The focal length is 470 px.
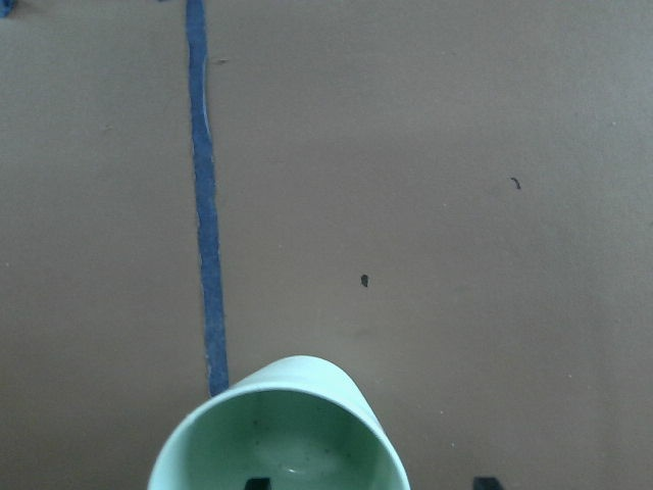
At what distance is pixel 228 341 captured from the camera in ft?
0.737

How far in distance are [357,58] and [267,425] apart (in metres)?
0.177

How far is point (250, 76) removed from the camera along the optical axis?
0.227m

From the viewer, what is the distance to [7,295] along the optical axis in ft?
0.753

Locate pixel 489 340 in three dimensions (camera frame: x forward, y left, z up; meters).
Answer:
(0.219, -0.075, -0.045)

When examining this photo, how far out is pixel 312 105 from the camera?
0.740 ft

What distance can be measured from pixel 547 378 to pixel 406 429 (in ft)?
0.227

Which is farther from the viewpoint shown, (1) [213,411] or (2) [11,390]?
(2) [11,390]

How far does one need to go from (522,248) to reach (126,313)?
19.1cm

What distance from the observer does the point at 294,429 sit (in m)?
0.218

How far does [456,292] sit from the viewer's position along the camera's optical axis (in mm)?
221

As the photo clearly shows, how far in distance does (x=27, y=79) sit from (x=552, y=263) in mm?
269

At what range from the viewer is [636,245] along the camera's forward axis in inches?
8.57

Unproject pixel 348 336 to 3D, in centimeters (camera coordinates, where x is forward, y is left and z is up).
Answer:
(22.2, -1.0, -4.4)

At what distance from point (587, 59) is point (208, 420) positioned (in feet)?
0.778

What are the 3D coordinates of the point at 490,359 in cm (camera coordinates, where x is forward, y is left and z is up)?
(21.9, -7.5, -5.4)

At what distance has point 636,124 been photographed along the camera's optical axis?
0.718 feet

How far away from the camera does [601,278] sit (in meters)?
0.218

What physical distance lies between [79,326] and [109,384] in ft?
0.104

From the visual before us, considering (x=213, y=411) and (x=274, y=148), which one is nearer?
(x=213, y=411)
